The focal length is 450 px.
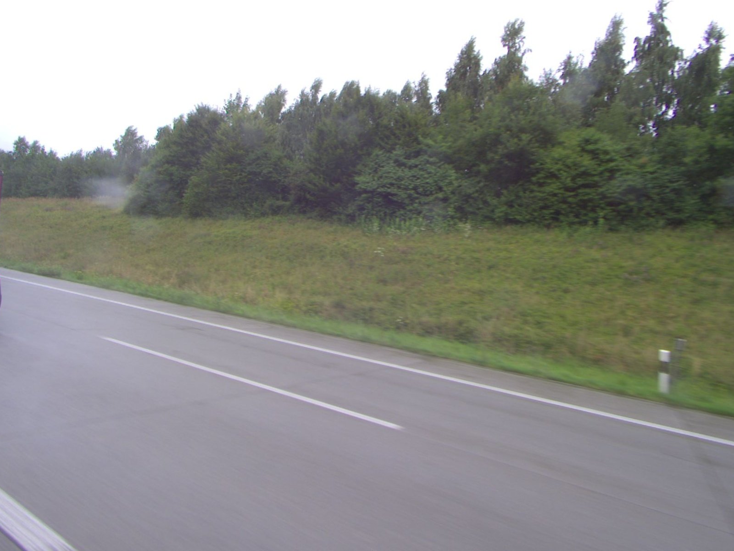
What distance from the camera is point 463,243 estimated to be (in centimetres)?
2296

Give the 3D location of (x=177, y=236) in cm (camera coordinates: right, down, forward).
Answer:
(-1350, -267, 3209)

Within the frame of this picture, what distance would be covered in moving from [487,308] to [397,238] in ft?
32.2

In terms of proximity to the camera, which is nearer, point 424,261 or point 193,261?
point 424,261

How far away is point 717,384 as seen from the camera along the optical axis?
1187 centimetres

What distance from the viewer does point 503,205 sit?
2475 centimetres

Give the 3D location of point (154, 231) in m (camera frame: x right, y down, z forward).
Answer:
(-15.91, -3.17, 33.59)

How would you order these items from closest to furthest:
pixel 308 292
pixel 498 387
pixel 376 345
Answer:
pixel 498 387, pixel 376 345, pixel 308 292

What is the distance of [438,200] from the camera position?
2623 cm

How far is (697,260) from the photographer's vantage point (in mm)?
18502

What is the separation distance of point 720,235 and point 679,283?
5809 millimetres

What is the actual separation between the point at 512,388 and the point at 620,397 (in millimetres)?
2535

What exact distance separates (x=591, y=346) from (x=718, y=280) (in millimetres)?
6876

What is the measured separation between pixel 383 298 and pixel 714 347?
10.7 meters

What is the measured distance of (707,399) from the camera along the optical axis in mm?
9689

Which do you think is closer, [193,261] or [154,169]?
[193,261]

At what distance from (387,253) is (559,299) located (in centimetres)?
897

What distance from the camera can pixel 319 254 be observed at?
24437 mm

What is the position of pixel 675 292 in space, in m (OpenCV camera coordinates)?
(11.03, 0.60, 16.42)

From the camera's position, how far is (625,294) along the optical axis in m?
16.7

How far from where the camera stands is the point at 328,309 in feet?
58.4

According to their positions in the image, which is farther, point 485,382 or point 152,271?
point 152,271

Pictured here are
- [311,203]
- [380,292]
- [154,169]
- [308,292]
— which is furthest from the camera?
[154,169]
